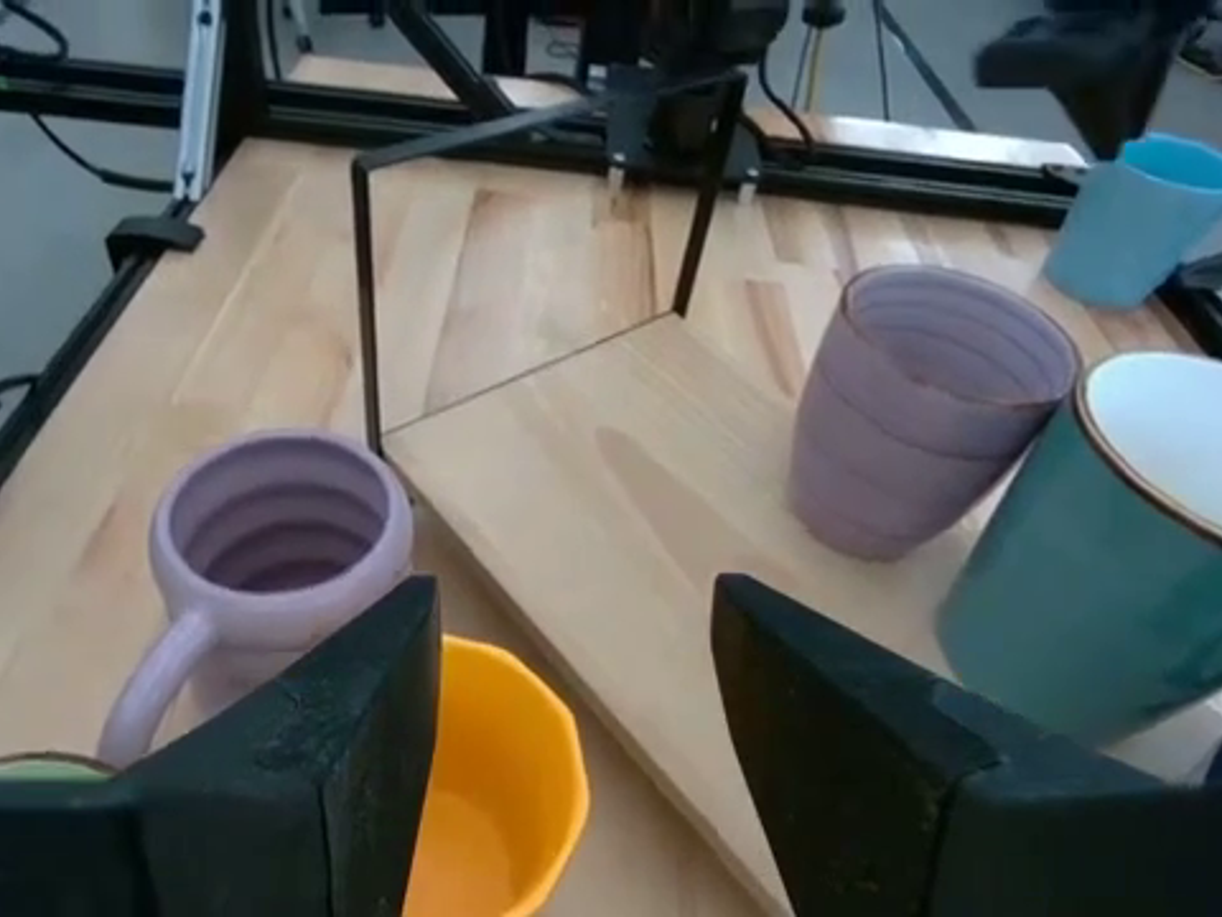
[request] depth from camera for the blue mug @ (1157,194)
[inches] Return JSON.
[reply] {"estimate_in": 22.1}
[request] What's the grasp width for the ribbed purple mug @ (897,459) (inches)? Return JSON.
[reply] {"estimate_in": 3.1}
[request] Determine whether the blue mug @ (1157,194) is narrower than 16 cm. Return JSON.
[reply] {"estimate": true}
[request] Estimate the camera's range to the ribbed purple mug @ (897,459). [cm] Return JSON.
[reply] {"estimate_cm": 30.6}
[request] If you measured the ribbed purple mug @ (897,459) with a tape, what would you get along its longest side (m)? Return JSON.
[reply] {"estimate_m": 0.121}
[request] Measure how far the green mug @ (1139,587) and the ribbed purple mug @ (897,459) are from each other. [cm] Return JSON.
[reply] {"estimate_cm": 8.4}
